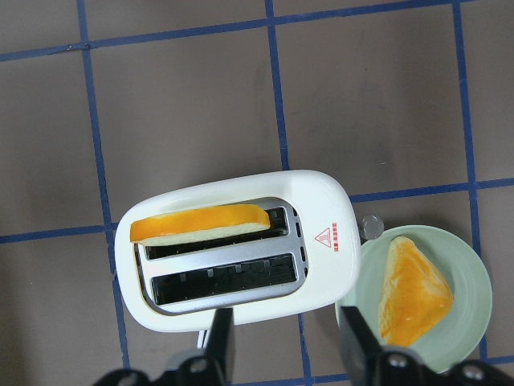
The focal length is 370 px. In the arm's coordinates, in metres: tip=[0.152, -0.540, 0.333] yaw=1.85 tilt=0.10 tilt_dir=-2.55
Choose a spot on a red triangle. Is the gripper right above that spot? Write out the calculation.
Red triangle: pixel (324, 237)
Where the gripper would land: (279, 257)
Offset right in the picture ≈ 0.041 m
Offset up in the picture ≈ 0.019 m
Picture right, in the arm's axes = (cos(yaw), sin(yaw)) = (cos(1.85), sin(1.85)) = (-0.276, 0.961)
Picture up, in the arm's axes = (-sin(yaw), cos(yaw)) = (-0.961, -0.276)
Move = offset right × picture right + offset up × picture up = 0.041 × (-0.276, 0.961) + 0.019 × (-0.961, -0.276) = (-0.030, 0.034) m
Target = tip + move = (0.152, -0.540) + (-0.030, 0.034) = (0.122, -0.506) m
Distance to move = √((-0.030)² + 0.034²) = 0.045 m
Lined up (within 0.02 m)? 0.045 ≥ 0.02, so no
